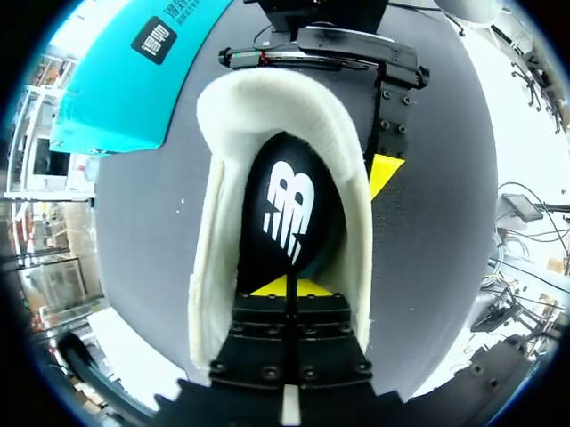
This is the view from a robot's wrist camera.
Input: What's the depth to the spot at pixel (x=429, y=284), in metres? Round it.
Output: 0.13 metres
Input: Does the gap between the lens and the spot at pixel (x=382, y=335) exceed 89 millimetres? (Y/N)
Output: Y
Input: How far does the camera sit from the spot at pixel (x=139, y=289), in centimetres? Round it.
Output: 22 centimetres
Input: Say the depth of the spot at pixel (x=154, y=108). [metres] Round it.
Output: 0.15 metres
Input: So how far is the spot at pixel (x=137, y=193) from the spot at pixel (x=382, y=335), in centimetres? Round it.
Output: 35 centimetres
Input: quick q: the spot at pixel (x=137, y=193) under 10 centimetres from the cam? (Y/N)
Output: N
